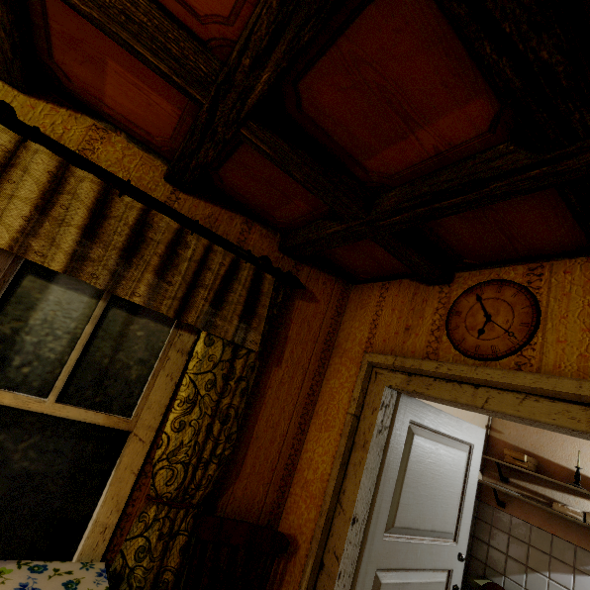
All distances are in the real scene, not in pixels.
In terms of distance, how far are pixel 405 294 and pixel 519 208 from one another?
932 millimetres

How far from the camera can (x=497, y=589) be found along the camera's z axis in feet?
9.45

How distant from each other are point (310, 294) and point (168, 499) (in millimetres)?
1551

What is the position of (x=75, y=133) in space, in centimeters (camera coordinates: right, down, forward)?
(-115, -85, 167)

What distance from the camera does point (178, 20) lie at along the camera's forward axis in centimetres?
109

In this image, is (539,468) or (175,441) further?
(539,468)

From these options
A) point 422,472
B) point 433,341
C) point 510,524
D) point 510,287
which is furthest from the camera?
point 510,524

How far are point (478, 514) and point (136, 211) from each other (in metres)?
4.48

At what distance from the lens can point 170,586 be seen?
163 cm

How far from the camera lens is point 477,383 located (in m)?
1.55

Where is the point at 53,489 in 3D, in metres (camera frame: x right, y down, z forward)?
(-1.21, 0.98, 1.58)

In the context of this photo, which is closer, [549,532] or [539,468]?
[549,532]

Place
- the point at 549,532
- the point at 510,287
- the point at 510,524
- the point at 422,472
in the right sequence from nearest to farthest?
the point at 510,287 < the point at 422,472 < the point at 549,532 < the point at 510,524

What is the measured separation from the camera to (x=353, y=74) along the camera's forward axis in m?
1.06

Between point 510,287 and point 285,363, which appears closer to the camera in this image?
point 510,287

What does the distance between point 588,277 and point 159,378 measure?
219 cm

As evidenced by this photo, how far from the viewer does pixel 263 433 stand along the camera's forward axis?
216 centimetres

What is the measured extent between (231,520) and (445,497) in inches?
58.3

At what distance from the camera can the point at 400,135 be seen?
47.8 inches

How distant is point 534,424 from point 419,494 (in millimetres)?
1003

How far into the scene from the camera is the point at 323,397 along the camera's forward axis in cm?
239

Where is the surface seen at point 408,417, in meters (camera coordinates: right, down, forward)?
(0.73, 0.79, 2.03)

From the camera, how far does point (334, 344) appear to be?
2.55 m
